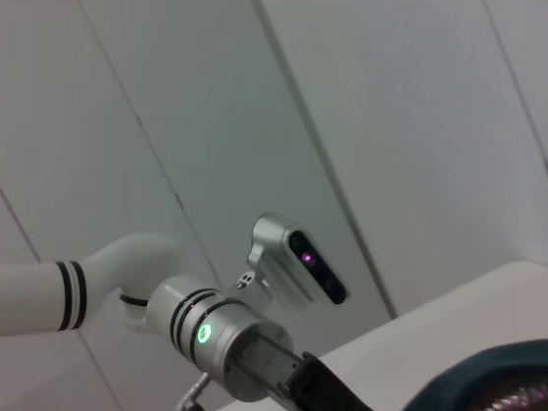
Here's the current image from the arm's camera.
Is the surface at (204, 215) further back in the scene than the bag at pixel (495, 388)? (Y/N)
Y
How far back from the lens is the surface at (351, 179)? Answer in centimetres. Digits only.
127.3
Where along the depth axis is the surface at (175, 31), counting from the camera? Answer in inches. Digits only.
52.1
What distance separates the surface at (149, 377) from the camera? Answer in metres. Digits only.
1.498
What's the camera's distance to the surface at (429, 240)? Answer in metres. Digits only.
1.039
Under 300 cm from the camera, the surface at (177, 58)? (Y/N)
Y
